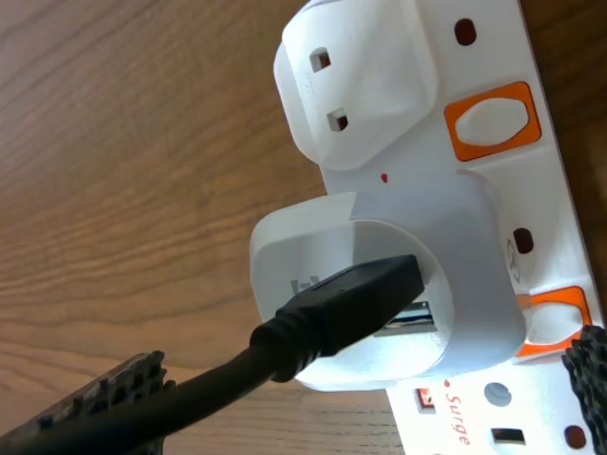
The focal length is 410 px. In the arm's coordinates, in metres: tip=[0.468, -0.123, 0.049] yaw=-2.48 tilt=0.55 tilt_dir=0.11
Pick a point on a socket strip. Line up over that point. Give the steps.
Socket strip: pixel (507, 190)
Where the gripper would land: (354, 374)
Gap right in the picture ~ 0.028 m
Gap up in the picture ~ 0.043 m
Picture right, in the arm's axes = (cos(yaw), sin(yaw)) = (cos(-2.48), sin(-2.48)) = (-0.789, -0.614)
Picture up, in the arm's axes = (-sin(yaw), cos(yaw)) = (0.614, -0.789)
Move = gap right * picture right + gap up * picture up = 0.028 * (-0.789, -0.614) + 0.043 * (0.614, -0.789) = (0.004, -0.051) m
Goal = tip + move = (0.468, -0.123) + (0.004, -0.051) = (0.472, -0.174) m
Distance to move = sqrt(0.004**2 + (-0.051)**2) = 0.051 m
Already lined up (within 0.02 m)? 0.051 >= 0.02, so no
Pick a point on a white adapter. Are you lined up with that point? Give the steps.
White adapter: pixel (473, 291)
Where the gripper would land: (354, 374)
Gap right in the picture ~ 0.026 m
Gap up in the picture ~ 0.024 m
Picture right, in the arm's axes = (cos(yaw), sin(yaw)) = (cos(-2.48), sin(-2.48)) = (-0.789, -0.614)
Picture up, in the arm's axes = (-sin(yaw), cos(yaw)) = (0.614, -0.789)
Move = gap right * picture right + gap up * picture up = 0.026 * (-0.789, -0.614) + 0.024 * (0.614, -0.789) = (-0.006, -0.035) m
Goal = tip + move = (0.468, -0.123) + (-0.006, -0.035) = (0.462, -0.158) m
Distance to move = sqrt((-0.006)**2 + (-0.035)**2) = 0.036 m
Lined up (within 0.02 m)? 0.036 >= 0.02, so no
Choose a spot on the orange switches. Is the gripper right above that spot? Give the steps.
Orange switches: pixel (496, 120)
Where the gripper would land: (354, 374)
Gap right in the picture ~ 0.025 m
Gap up in the picture ~ 0.059 m
Picture right, in the arm's axes = (cos(yaw), sin(yaw)) = (cos(-2.48), sin(-2.48)) = (-0.789, -0.614)
Picture up, in the arm's axes = (-sin(yaw), cos(yaw)) = (0.614, -0.789)
Move = gap right * picture right + gap up * picture up = 0.025 * (-0.789, -0.614) + 0.059 * (0.614, -0.789) = (0.017, -0.062) m
Goal = tip + move = (0.468, -0.123) + (0.017, -0.062) = (0.485, -0.185) m
Distance to move = sqrt(0.017**2 + (-0.062)**2) = 0.064 m
Lined up (within 0.02 m)? 0.064 >= 0.02, so no
